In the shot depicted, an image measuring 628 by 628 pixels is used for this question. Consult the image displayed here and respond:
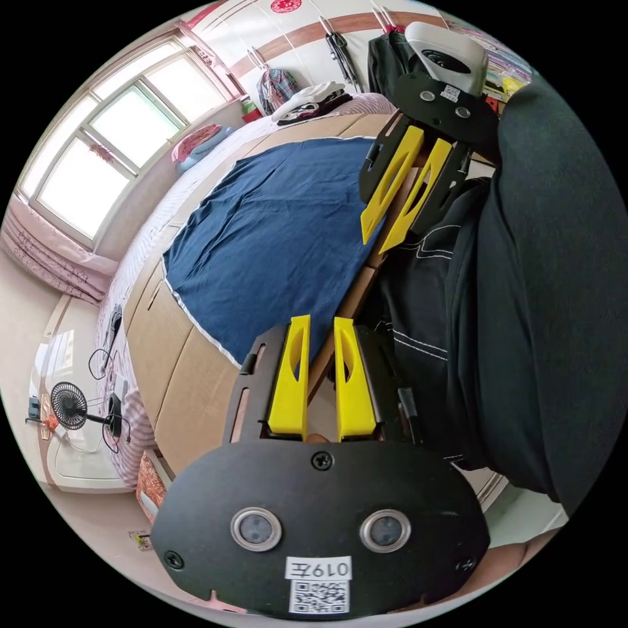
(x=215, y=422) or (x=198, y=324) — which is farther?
(x=198, y=324)

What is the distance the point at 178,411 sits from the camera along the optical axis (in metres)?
0.35

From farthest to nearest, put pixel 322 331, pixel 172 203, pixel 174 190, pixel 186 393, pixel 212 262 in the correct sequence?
pixel 174 190 → pixel 172 203 → pixel 212 262 → pixel 186 393 → pixel 322 331

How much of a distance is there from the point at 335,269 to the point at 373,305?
9.1 centimetres

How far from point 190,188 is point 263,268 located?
167.2 centimetres

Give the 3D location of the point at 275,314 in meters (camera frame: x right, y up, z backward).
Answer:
(-0.074, 0.008, -0.322)

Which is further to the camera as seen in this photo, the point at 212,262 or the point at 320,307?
the point at 212,262

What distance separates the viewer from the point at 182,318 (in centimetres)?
44.2

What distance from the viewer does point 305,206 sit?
0.39 meters

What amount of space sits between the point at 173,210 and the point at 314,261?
1666mm

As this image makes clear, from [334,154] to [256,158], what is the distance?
46.2 centimetres

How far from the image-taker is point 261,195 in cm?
47.7

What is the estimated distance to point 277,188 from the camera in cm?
46.2

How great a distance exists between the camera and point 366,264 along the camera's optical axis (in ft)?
0.99

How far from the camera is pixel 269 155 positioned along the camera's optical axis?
603 mm

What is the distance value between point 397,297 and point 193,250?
65.3cm

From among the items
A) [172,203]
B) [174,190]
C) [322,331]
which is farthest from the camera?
[174,190]

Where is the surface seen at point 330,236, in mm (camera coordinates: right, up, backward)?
(26, 160, -337)

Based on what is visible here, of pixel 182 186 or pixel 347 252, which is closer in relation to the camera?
pixel 347 252

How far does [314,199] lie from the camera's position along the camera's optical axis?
1.267 ft

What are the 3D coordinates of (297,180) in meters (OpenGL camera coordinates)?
(-0.055, 0.402, -0.444)

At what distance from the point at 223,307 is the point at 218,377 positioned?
151mm

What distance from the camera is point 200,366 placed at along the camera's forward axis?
35.7cm
